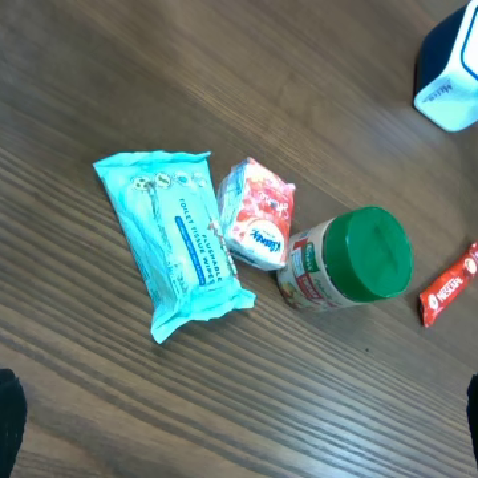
Ranked by vertical place in the image, with rank 1 nearest the top edge, which of the teal wipes pack or the small red-and-white packet at <452, 283> has the higher-numbered rank?
=> The small red-and-white packet.
To make the teal wipes pack's bounding box enclose the green-lidded jar as well, do you extend it on the left or right side?
=> Right.
From the camera's view, to catch the small red-and-white packet at <452, 283> before it topples sideways into the teal wipes pack, put the support on its right or left side?
=> Left.
If a line-scan sensor read this frame column by column starting from the left edge, which would it capture first, the green-lidded jar or the small red-and-white packet at <452, 283>?
=> The green-lidded jar.
If the photo were a map with north at the top, would the small red-and-white packet at <452, 283> be north of the teal wipes pack?
=> No.
